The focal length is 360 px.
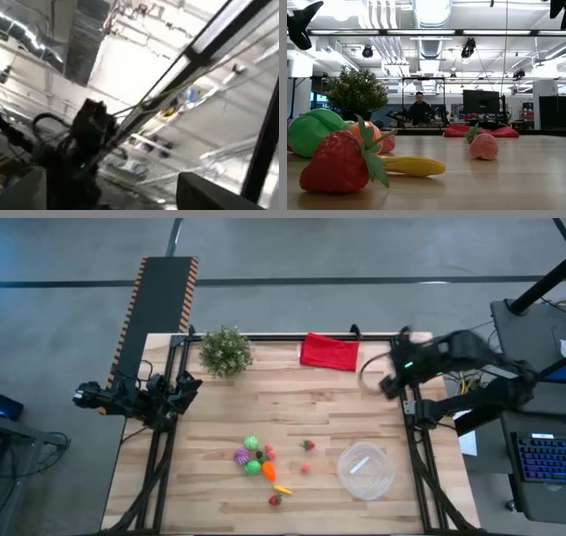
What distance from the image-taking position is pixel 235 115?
4402 millimetres

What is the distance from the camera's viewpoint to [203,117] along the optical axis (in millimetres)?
4689

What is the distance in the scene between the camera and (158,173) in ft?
18.219

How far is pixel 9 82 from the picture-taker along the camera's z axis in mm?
5267

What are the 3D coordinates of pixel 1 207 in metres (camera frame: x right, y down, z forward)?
(-0.031, 0.023, 0.075)

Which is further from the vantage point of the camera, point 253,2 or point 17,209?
point 253,2

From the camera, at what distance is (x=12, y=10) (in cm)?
377.0

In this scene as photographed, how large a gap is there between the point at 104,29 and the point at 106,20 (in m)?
0.147

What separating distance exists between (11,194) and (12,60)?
5202mm

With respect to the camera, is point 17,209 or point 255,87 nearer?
point 17,209

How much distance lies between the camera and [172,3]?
10.473 feet

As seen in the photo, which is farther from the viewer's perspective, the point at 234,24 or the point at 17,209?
the point at 234,24

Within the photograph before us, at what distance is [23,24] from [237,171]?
340.7 centimetres

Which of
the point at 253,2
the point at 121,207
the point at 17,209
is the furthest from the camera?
the point at 121,207

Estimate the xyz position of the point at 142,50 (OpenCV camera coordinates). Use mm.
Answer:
(17, -571, 3856)

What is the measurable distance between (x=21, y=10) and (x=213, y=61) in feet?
7.713

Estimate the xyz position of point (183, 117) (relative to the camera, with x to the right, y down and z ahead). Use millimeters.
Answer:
(557, 174, 4877)

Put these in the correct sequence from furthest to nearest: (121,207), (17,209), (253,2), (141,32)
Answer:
1. (121,207)
2. (141,32)
3. (253,2)
4. (17,209)

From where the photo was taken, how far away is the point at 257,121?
4.332 metres

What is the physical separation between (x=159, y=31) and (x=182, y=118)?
168.4 centimetres

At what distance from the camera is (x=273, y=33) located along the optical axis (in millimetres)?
3196

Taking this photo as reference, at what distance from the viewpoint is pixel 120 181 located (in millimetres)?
5385

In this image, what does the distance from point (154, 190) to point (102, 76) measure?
2.035m
